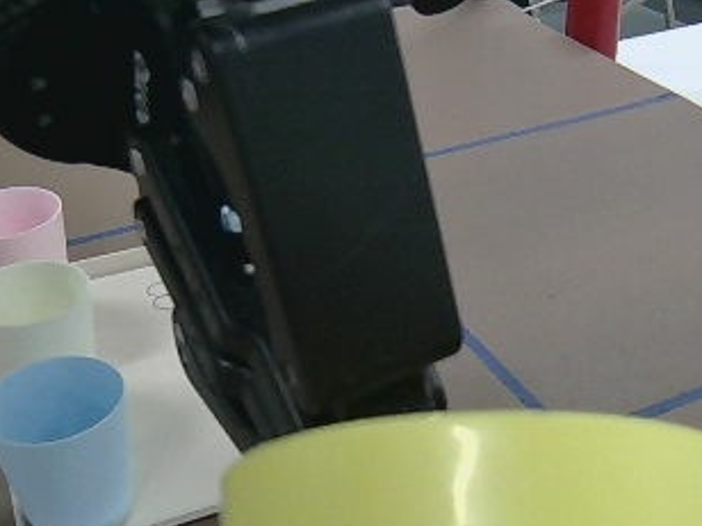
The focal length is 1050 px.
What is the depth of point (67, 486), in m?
0.565
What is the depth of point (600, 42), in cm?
125.9
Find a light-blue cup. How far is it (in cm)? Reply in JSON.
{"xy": [55, 420], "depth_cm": 60.1}
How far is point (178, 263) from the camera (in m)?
0.224
